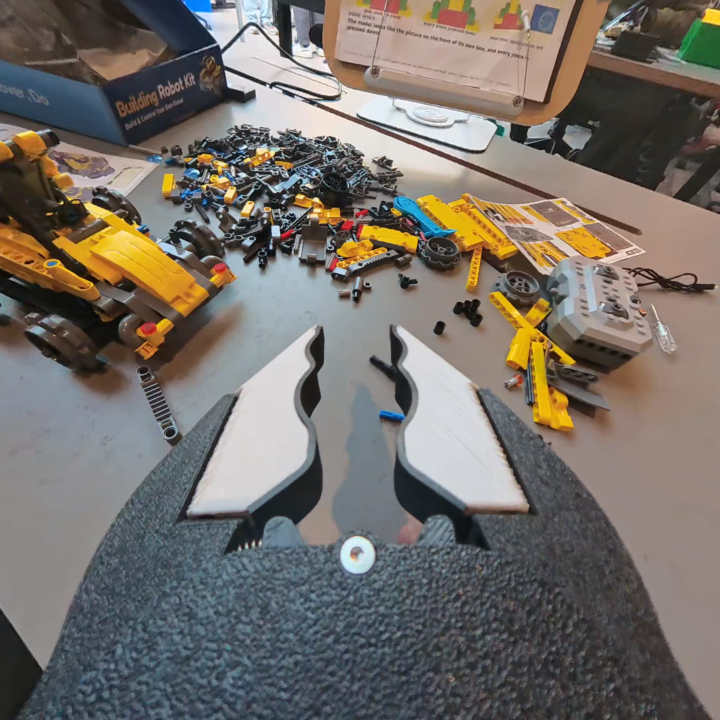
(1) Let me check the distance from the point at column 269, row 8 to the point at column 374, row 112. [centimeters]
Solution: about 531.8 centimetres
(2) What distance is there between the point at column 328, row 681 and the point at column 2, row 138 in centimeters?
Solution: about 52.1 centimetres
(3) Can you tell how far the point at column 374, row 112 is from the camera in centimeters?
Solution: about 52.2 centimetres
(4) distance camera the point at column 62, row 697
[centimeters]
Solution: about 4.0 centimetres
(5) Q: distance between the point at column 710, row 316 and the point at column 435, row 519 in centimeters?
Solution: about 41.3 centimetres
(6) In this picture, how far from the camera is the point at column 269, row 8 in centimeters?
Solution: about 384.9 centimetres
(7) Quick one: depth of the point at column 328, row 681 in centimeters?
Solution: about 3.9 centimetres
